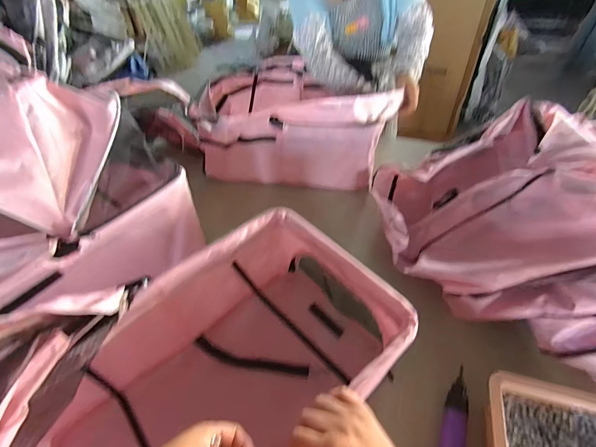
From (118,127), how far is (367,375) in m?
0.624

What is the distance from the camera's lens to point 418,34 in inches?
40.00

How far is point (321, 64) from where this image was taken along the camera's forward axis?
1009mm

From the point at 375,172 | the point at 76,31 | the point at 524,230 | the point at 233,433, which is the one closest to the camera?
the point at 233,433

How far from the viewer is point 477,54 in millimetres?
2311

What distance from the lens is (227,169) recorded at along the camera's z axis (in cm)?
104.7

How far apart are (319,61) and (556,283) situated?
0.833m

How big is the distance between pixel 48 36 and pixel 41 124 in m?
0.920

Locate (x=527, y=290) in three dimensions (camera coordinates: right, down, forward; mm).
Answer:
(428, 126, 619)

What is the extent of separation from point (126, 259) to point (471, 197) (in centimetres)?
74.9

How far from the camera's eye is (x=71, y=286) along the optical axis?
2.022 ft

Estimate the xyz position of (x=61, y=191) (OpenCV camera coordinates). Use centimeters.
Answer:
(-42.2, -5.7, 59.3)

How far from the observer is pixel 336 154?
94.3 centimetres

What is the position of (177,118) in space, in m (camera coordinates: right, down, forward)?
(-0.425, -0.369, 1.170)

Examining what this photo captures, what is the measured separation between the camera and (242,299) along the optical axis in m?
0.727

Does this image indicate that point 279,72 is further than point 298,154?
Yes

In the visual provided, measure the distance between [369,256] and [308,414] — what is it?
1.760ft

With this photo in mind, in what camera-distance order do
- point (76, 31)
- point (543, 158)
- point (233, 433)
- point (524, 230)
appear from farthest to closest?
point (76, 31)
point (543, 158)
point (524, 230)
point (233, 433)

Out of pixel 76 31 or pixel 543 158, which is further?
pixel 76 31

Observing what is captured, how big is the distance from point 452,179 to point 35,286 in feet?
3.161

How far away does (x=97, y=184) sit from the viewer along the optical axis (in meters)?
0.607

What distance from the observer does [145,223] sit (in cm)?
68.6
